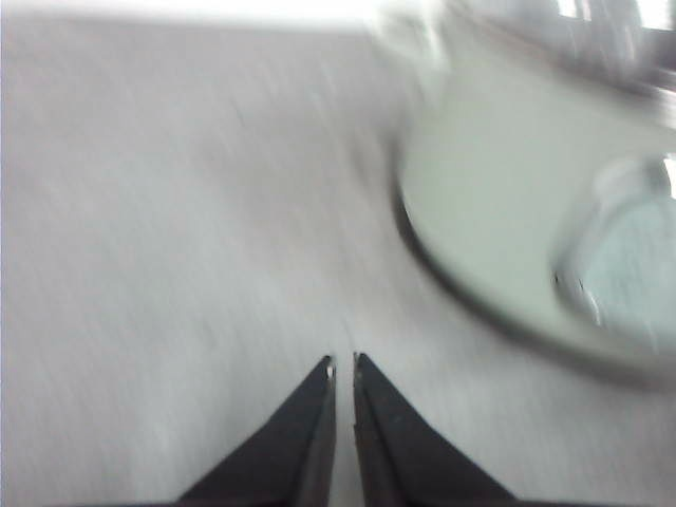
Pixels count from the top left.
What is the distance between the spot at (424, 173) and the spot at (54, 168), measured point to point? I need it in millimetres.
280 mm

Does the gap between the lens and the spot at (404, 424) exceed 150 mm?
no

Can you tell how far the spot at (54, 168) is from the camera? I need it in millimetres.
362 mm

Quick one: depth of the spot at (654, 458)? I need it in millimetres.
220 mm

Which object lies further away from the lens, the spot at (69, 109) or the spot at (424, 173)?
the spot at (69, 109)

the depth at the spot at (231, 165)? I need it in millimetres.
388 mm

